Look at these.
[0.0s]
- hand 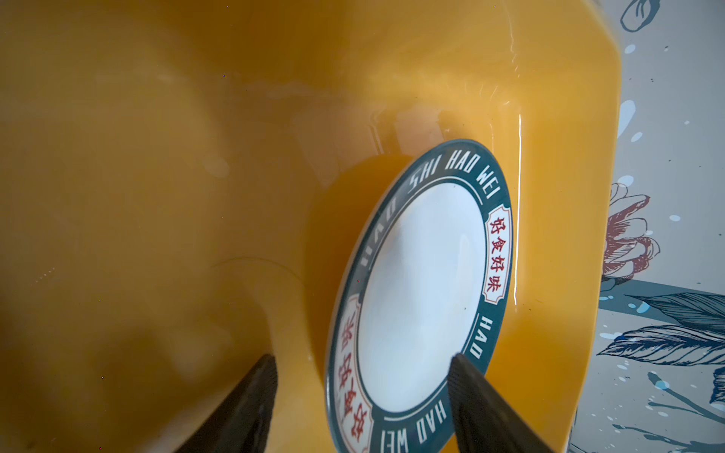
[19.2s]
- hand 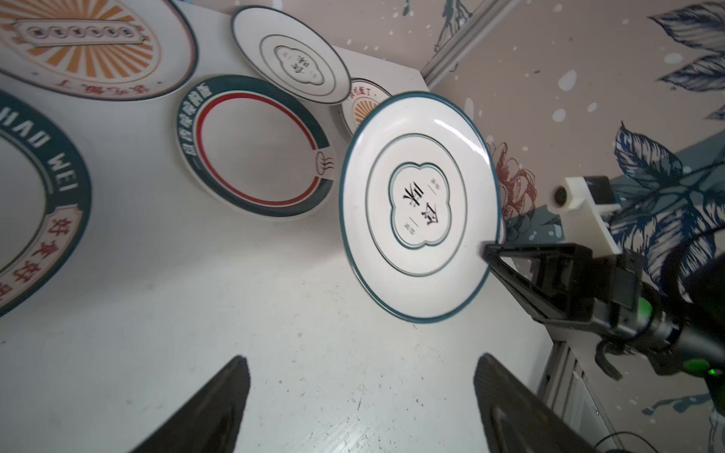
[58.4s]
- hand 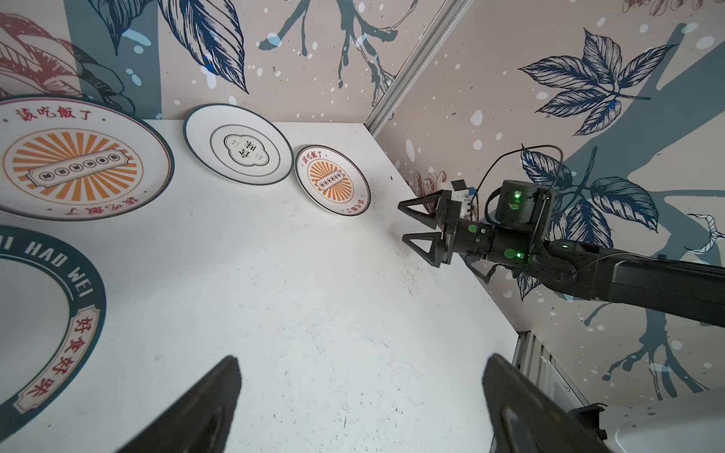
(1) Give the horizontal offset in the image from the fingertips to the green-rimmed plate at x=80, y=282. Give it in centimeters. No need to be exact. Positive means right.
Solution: -27
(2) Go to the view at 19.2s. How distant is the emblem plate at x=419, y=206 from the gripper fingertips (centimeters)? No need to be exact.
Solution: 15
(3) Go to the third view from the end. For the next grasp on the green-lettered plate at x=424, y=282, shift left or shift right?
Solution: right
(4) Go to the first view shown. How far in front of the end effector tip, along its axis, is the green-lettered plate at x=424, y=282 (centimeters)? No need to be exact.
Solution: 5
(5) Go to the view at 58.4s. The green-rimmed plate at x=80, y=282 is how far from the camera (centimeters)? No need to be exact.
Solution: 25
